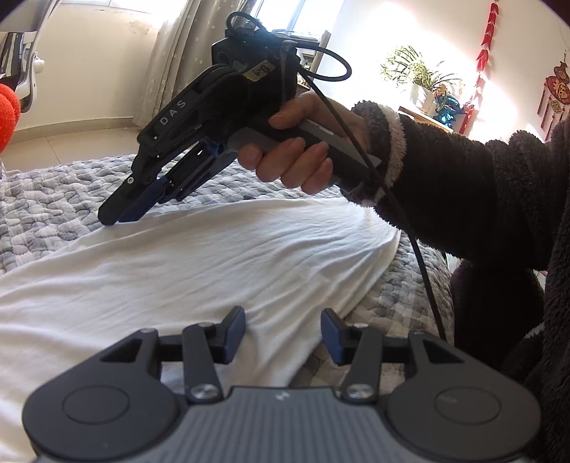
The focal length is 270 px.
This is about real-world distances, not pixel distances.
1. Quick check: how far is the spot at 459,339 from the spot at 140,338?
Roughly 366mm
2. Point to a dark fleece sleeve, then give the depth in mm. Answer skip if you can't see it.
463,199, 222mm
3. How much distance lies between the spot at 346,212 and the white cotton garment near 200,271, point to point? Answer skip if you can't see it.
Roughly 269mm
4. How far is the spot at 482,381 from where the picture was taken?
Roughly 51mm
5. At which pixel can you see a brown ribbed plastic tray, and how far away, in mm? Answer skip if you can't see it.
skip
